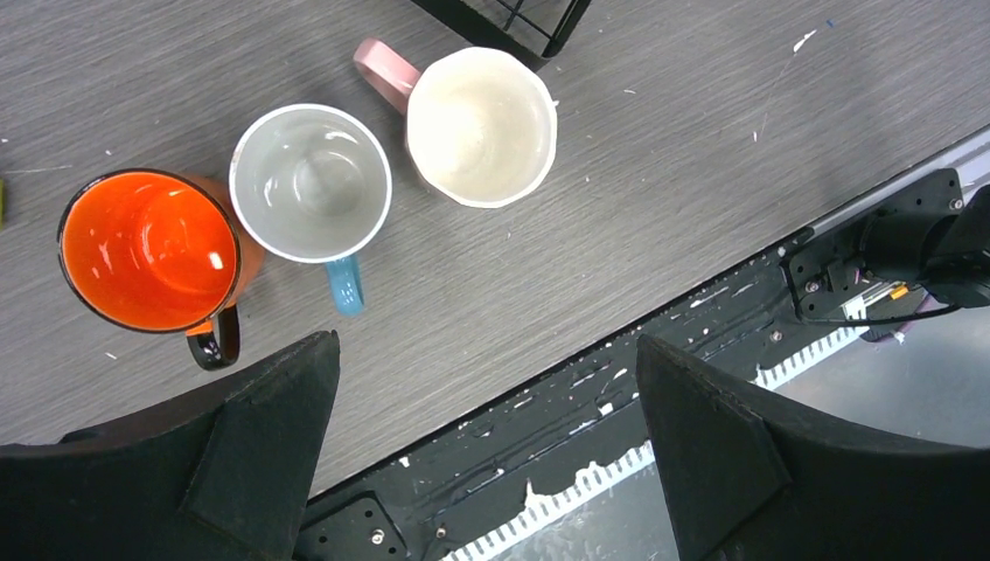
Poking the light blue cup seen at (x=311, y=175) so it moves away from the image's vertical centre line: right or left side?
right

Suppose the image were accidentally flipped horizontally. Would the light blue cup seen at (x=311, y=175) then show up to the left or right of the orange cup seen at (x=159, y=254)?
left

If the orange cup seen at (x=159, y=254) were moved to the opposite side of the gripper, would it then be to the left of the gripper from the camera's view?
no

